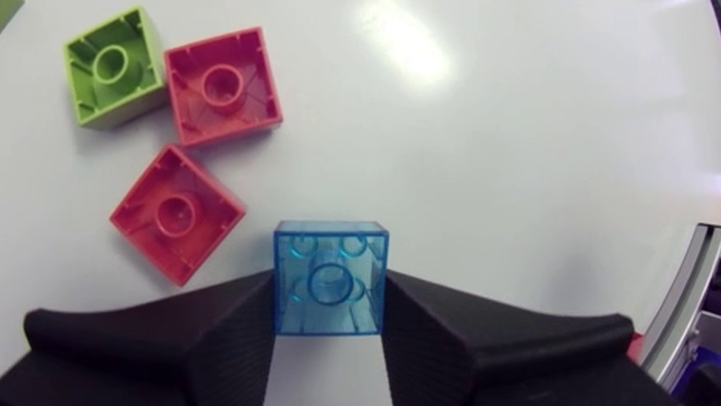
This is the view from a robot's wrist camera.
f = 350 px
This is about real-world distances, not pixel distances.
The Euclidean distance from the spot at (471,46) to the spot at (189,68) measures 11.6 centimetres.
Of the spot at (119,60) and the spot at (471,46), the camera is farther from the spot at (471,46).
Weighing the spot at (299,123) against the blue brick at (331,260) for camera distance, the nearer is the blue brick at (331,260).
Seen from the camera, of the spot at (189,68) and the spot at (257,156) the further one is the spot at (257,156).
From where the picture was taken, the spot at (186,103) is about 9.6 centimetres away.
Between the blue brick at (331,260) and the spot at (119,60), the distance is 9.5 centimetres.
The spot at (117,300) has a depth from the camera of 10.8 centimetres.
